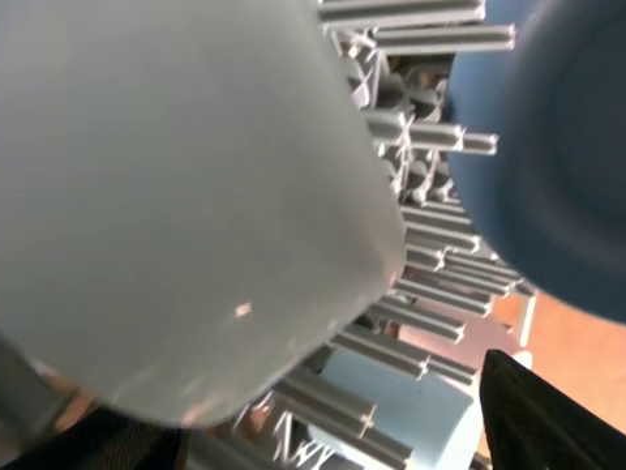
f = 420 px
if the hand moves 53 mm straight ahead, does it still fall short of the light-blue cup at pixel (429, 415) Yes.
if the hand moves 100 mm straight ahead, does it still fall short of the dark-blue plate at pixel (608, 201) Yes.
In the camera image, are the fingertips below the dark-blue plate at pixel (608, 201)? Yes.
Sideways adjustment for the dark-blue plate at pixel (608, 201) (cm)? Right by 15.1 cm.
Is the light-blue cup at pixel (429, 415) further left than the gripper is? No.
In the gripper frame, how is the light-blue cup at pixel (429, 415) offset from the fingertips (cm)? Right by 5.2 cm, down by 11.6 cm and forward by 9.7 cm.
